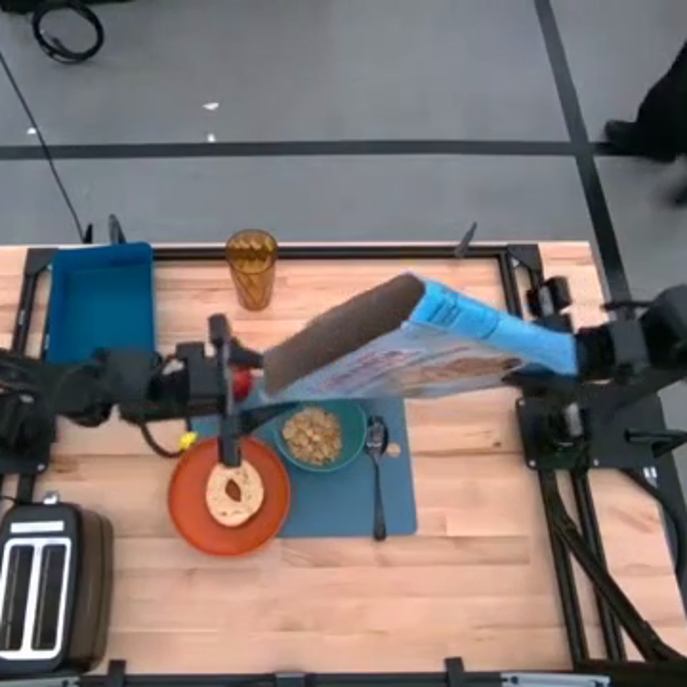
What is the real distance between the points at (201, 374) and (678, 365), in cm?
55.5
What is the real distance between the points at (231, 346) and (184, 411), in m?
0.10
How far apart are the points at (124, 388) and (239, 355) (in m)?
0.14
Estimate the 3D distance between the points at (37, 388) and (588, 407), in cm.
60.8
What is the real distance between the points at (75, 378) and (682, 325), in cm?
66.4
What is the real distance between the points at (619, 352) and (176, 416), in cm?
48.1
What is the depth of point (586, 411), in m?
0.64
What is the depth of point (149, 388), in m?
0.67
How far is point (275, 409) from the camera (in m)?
0.71
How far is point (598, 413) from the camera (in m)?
0.64
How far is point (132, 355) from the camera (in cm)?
65.1
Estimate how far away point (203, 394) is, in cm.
65.3
